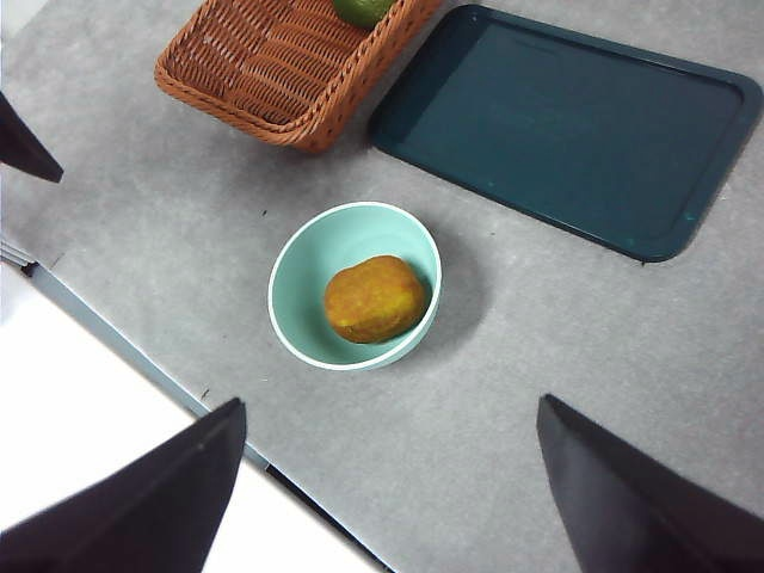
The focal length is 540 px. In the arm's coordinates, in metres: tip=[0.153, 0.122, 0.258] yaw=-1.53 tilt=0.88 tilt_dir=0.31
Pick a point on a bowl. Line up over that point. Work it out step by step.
Bowl: pixel (349, 233)
Going straight down, the gripper lands at: (508, 504)
Offset right in the image ≈ -0.094 m
Offset up in the image ≈ 0.183 m
Image right, in the arm's axes = (cos(yaw), sin(yaw)) = (cos(-1.53), sin(-1.53)) = (0.041, -0.999)
Image up, in the arm's axes = (-sin(yaw), cos(yaw)) = (0.999, 0.041)
Move = offset right · image right + offset up · image up = -0.094 · (0.041, -0.999) + 0.183 · (0.999, 0.041) = (0.179, 0.101) m
New position = tip + move = (0.153, 0.122) + (0.179, 0.101) = (0.332, 0.223) m
Length of the move = √(0.179² + 0.101²) = 0.206 m
Lined up to begin with (within 0.02 m)? 0.206 ≥ 0.02, so no
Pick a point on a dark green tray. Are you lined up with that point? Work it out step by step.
Dark green tray: pixel (609, 140)
Going straight down, the gripper lands at: (508, 504)
Offset right in the image ≈ 0.097 m
Offset up in the image ≈ 0.249 m
Image right, in the arm's axes = (cos(yaw), sin(yaw)) = (cos(-1.53), sin(-1.53)) = (0.041, -0.999)
Image up, in the arm's axes = (-sin(yaw), cos(yaw)) = (0.999, 0.041)
Move = offset right · image right + offset up · image up = 0.097 · (0.041, -0.999) + 0.249 · (0.999, 0.041) = (0.253, -0.087) m
New position = tip + move = (0.153, 0.122) + (0.253, -0.087) = (0.406, 0.035) m
Length of the move = √(0.253² + (-0.087)²) = 0.268 m
Lined up (within 0.02 m)? 0.268 ≥ 0.02, so no
